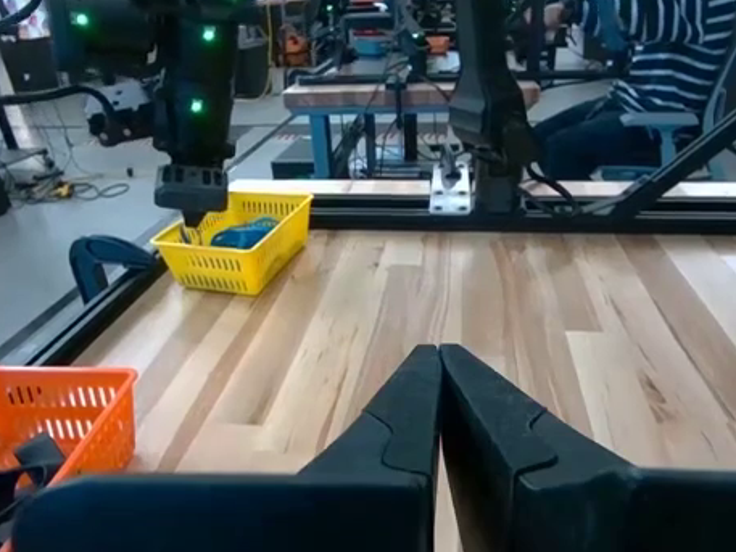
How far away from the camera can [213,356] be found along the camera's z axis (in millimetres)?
437

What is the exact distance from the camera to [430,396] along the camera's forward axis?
3.09 inches

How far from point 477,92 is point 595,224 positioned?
0.679 ft

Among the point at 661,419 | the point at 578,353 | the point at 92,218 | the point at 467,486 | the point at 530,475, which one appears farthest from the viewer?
the point at 92,218

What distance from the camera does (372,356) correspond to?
1.387 feet

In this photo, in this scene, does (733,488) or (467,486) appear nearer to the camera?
(733,488)

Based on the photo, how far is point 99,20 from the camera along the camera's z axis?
36.1 centimetres

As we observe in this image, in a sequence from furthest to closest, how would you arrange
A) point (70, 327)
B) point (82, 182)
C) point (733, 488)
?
point (82, 182) > point (70, 327) > point (733, 488)

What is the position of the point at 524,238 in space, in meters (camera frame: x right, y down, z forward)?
(0.181, -0.043, 0.596)

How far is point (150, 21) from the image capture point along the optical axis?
376 mm

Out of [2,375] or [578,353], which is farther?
[578,353]

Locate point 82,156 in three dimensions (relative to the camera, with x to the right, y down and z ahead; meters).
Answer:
(-2.294, -0.961, 4.310)

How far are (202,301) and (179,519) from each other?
505 mm

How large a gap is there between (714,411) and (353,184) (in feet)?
1.854

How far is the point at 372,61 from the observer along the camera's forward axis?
198.7 cm

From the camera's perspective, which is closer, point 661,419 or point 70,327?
point 661,419

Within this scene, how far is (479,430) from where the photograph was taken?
2.82 inches

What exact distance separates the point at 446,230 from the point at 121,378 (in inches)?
15.88

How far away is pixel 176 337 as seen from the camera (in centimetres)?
46.7

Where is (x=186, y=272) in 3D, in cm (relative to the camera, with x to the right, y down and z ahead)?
(-17.9, -0.3, 52.4)

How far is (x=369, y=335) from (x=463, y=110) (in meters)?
0.280

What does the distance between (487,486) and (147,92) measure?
434 millimetres

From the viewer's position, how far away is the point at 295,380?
1.328 feet
